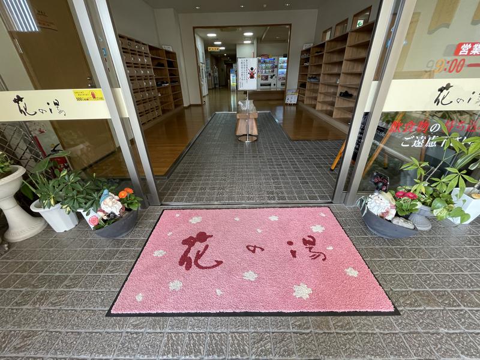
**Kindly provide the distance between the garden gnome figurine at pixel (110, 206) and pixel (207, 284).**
0.90 metres.

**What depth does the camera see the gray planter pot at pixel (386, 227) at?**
1.69 metres.

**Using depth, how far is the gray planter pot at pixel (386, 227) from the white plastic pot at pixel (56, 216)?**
2.45 metres.

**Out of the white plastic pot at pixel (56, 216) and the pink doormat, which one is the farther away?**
The white plastic pot.

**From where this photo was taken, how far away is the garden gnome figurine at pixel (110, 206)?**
1.71 metres.

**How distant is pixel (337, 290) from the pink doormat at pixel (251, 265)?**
0.53 metres.

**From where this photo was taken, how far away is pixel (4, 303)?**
1.39 metres.

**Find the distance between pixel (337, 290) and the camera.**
1.41 metres.

